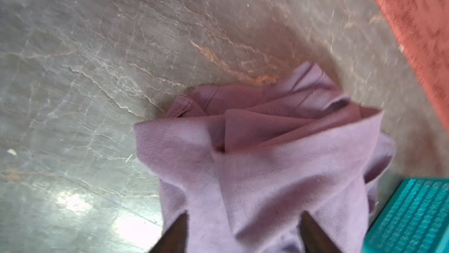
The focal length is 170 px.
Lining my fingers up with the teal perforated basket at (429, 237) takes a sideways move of 29.9 cm right.
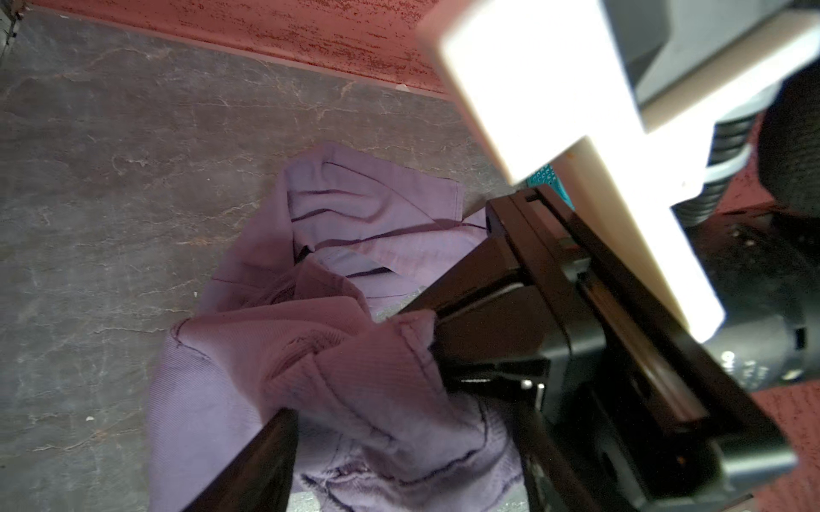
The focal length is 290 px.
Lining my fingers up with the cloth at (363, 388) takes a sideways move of 1.3 cm left.
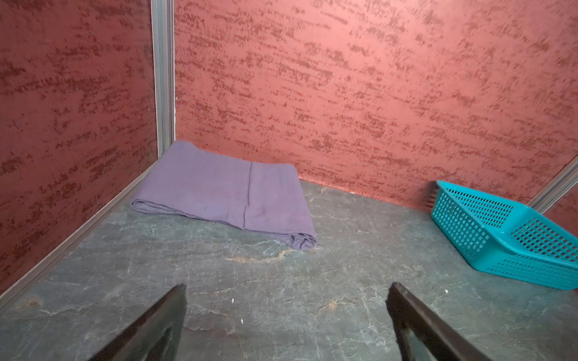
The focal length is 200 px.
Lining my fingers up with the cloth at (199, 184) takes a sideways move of 18.4 cm left.
